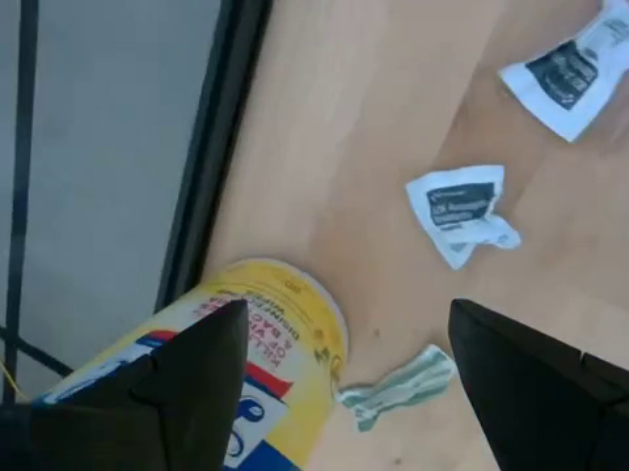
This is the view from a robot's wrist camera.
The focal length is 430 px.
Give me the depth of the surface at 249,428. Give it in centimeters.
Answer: ~15.0 centimeters
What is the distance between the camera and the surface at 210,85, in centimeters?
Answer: ~23.3 centimeters
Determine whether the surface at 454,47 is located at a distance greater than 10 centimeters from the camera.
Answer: Yes
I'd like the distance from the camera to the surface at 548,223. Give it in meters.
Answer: ~0.213 meters
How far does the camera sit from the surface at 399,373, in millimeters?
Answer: ~260 millimeters
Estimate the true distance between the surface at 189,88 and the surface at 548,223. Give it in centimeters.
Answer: ~22.0 centimeters
